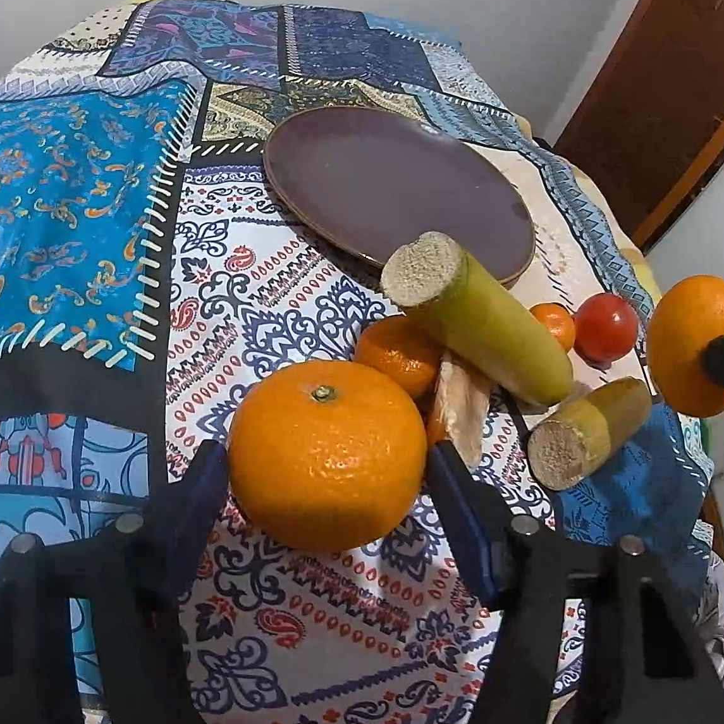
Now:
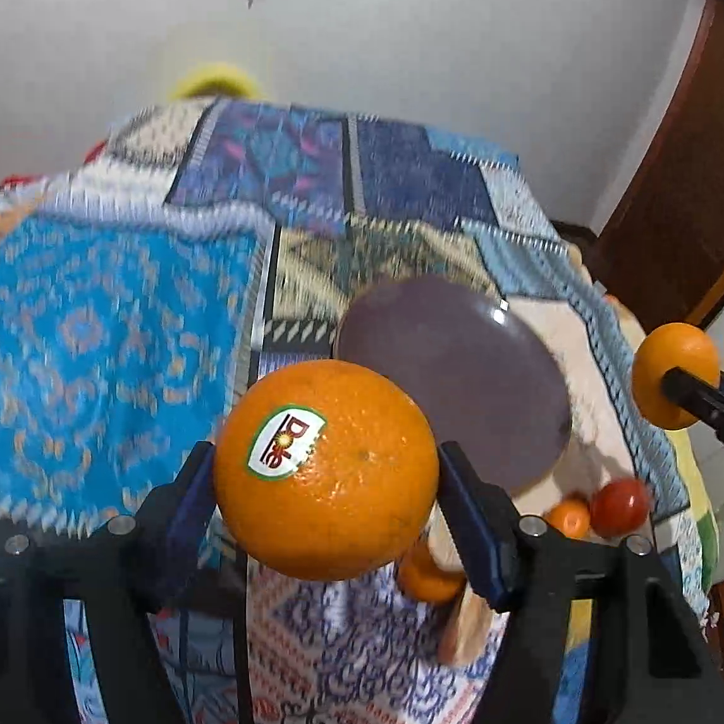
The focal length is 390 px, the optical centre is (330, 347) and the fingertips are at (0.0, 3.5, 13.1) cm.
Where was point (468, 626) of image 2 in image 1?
[456, 410]
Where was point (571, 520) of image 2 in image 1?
[554, 321]
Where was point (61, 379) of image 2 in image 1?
out of view
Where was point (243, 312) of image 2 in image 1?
[170, 132]
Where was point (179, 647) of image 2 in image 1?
[72, 462]
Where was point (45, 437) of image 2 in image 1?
out of view
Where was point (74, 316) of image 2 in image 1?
[1, 156]
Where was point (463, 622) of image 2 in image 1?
[449, 402]
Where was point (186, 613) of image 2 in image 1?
[85, 419]
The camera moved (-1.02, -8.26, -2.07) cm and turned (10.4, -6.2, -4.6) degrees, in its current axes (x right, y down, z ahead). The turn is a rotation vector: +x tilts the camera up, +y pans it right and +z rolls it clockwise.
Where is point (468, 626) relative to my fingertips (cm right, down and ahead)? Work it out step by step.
Same point in image 1: (456, 410)
Lens distortion: too large to triangulate
Depth by eye ≈ 14.0 cm
Right of the camera ≈ 6.5 cm
Down from the camera ≈ 13.1 cm
Offset = (right, down, depth) − fingertips = (6.5, 13.1, 14.0) − (0.0, 3.5, 13.1) = (6.5, 9.6, 0.9) cm
Between the fingers? no
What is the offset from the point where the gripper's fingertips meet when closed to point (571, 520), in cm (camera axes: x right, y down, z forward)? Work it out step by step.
Same point in image 1: (554, 321)
Lens distortion: too large to triangulate
Depth by eye ≈ 19.7 cm
Right of the camera ≈ 15.5 cm
Down from the camera ≈ 11.1 cm
Offset = (right, down, depth) − fingertips = (15.5, 11.1, 19.7) − (0.0, 3.5, 13.1) = (15.5, 7.6, 6.6) cm
Between the fingers? no
